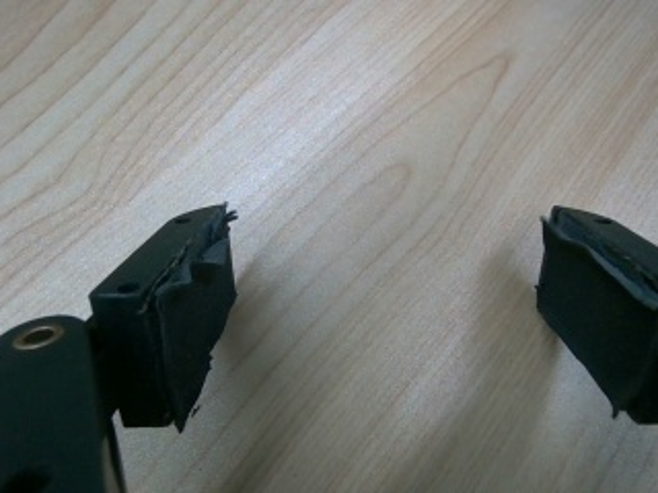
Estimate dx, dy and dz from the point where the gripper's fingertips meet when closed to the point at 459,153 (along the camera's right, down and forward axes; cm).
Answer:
(1.8, -2.7, 0.5)

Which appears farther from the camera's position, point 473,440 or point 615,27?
point 615,27

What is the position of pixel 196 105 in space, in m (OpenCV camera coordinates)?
(-0.036, -0.039, 0.125)

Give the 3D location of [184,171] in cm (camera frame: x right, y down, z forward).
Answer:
(-3.7, -1.9, 11.7)

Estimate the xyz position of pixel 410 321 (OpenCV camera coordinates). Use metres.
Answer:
(0.019, 0.017, 0.100)

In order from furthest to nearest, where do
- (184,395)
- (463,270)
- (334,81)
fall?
(334,81)
(463,270)
(184,395)

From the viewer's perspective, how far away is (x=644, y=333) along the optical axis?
2.44 inches

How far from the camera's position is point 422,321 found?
0.329 ft

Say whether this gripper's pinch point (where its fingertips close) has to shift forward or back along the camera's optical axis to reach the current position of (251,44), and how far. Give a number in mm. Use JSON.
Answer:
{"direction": "forward", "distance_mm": 22}

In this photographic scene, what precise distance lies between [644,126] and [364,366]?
101mm

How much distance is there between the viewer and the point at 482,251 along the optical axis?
0.106 metres

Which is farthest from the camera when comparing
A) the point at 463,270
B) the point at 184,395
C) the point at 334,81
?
the point at 334,81

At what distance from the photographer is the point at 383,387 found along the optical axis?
9.5 cm

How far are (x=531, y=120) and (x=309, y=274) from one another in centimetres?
7.4

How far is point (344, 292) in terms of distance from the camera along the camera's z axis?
104 millimetres

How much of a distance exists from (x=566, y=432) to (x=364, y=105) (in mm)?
93

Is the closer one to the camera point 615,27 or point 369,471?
point 369,471

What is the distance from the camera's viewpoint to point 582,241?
0.078m

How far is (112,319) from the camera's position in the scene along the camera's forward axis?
2.49 inches

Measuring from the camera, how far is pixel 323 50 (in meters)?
0.131

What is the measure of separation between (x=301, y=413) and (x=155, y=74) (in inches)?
3.96

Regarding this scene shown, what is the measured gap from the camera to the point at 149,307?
6.4cm

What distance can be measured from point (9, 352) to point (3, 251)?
0.065m

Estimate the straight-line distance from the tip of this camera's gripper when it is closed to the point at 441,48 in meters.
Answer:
0.065

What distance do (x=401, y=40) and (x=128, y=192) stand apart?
88 millimetres

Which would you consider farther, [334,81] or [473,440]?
[334,81]

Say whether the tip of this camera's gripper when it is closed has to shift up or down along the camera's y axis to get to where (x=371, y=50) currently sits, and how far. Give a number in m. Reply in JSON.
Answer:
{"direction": "up", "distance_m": 0.060}
